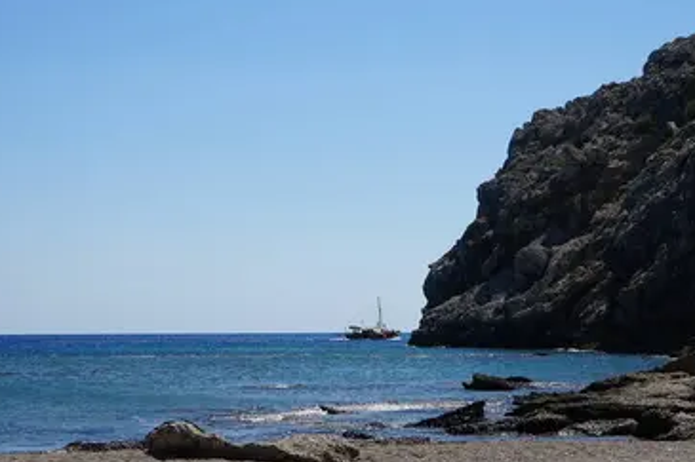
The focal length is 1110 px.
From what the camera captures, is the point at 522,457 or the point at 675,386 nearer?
the point at 522,457

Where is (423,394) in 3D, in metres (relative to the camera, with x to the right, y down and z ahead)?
(4.01, 8.63, 58.43)

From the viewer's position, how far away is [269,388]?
64.5 m

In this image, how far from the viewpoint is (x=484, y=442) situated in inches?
1126

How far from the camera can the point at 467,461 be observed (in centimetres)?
2390

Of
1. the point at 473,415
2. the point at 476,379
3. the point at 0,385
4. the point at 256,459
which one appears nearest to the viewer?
the point at 256,459

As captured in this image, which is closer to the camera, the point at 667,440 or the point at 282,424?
the point at 667,440

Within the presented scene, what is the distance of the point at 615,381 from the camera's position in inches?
1844

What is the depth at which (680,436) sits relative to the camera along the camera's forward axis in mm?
27723

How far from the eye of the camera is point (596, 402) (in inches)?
1346

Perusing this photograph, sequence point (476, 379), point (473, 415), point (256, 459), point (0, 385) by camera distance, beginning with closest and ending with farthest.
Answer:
point (256, 459), point (473, 415), point (476, 379), point (0, 385)

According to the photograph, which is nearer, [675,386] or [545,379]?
[675,386]

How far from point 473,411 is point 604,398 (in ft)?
14.7

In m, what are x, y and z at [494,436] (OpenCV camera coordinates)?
(4.32, 6.07, 32.75)

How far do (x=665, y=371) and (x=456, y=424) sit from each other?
18409mm

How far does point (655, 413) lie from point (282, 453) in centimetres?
1145

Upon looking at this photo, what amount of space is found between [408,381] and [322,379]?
28.2ft

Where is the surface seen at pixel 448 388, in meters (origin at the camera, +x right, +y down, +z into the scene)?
(5.73, 8.98, 63.01)

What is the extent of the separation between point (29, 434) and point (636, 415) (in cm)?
1947

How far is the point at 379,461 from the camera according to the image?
24.3 meters

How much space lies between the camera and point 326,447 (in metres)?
24.2

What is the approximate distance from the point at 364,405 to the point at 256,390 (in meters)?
15.0

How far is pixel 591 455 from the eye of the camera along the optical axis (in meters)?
24.0
